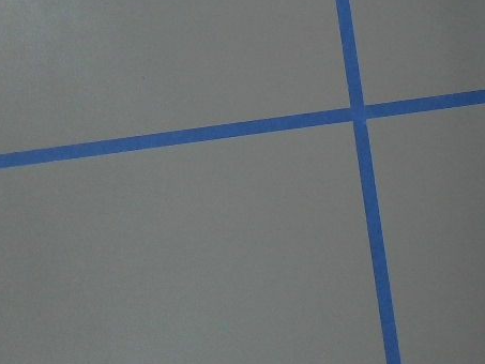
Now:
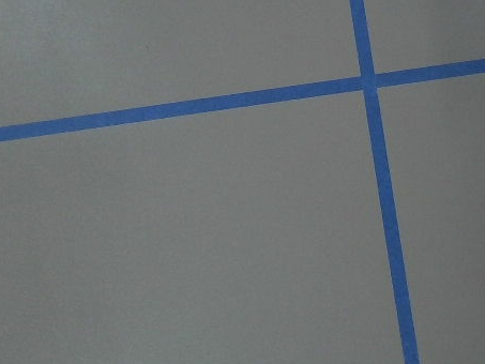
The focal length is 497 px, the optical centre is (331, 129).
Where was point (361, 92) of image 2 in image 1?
[351, 123]
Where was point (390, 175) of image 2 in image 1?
[378, 203]
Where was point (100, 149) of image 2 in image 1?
[97, 176]
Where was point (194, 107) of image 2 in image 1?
[188, 136]
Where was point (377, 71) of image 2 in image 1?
[367, 102]
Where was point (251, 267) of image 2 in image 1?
[242, 291]
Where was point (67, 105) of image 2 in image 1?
[66, 133]
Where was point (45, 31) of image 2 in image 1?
[45, 61]
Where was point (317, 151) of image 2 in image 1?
[307, 180]
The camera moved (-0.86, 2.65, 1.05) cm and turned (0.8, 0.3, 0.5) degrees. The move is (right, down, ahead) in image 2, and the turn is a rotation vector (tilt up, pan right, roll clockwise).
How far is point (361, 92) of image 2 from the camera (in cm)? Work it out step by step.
Same point in image 1: (351, 123)
Lens distortion: small
Without the rotation = (351, 123) rotated by (-0.8, -0.3, -0.5) degrees = (348, 130)
Shift in y = 130 − 92 = 38 px
Pixels from centre = 130 − 129 = 1 px
Depth = (focal length × move down − pixels from centre × move ahead) ÷ shift = (497 × 2.65 − 1 × 1.05) ÷ 38 = (1317.05 − 1.05) ÷ 38 = 1316 ÷ 38 = 34.6 cm
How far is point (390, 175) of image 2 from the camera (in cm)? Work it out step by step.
Same point in image 1: (378, 203)
Lens distortion: small
Without the rotation = (378, 203) rotated by (-0.8, -0.3, -0.5) degrees = (376, 210)
Shift in y = 210 − 175 = 35 px
Pixels from centre = 210 − 129 = 81 px
Depth = (focal length × move down − pixels from centre × move ahead) ÷ shift = (497 × 2.65 − 81 × 1.05) ÷ 35 = (1317.05 − 85.05) ÷ 35 = 1232 ÷ 35 = 35.2 cm
